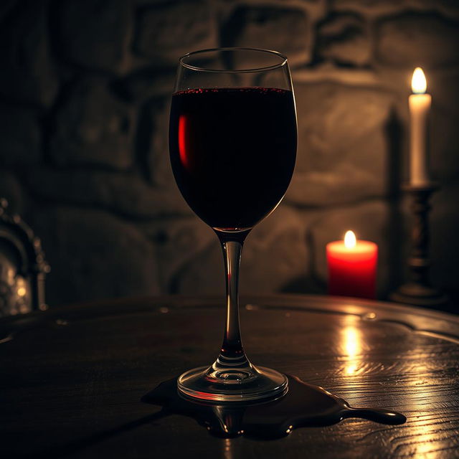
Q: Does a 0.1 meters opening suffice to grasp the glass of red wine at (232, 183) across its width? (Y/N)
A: Y.
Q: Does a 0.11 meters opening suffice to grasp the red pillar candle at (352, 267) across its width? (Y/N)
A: Y.
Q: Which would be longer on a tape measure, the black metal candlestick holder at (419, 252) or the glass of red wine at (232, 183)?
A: The glass of red wine.
